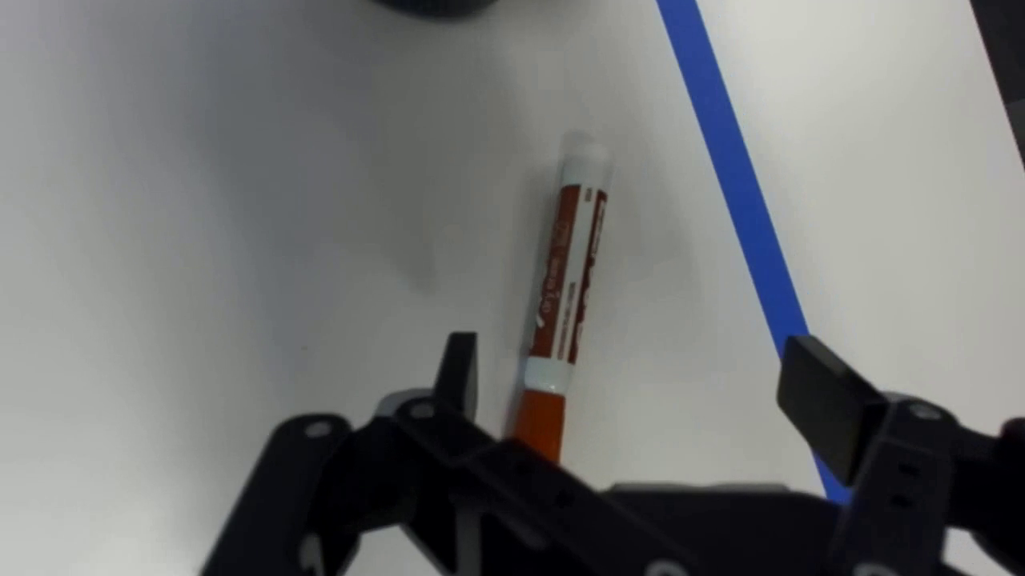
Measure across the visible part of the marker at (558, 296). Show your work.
Real size ≈ 1.7 cm
Edge pixels: (541, 293), (586, 301)
Apparent size = sqrt((586 - 541)^2 + (301 - 293)^2) = 46 px
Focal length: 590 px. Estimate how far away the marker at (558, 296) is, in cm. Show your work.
Distance from the camera = focal length * real size / apparent size = 590 * 1.7 / 46 = 21.8 cm
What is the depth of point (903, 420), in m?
0.113
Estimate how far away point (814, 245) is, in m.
0.286
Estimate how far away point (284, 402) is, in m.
0.177
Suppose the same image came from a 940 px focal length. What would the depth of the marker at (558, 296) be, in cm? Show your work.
Distance from the camera = focal length * real size / apparent size = 940 * 1.7 / 46 = 34.7 cm
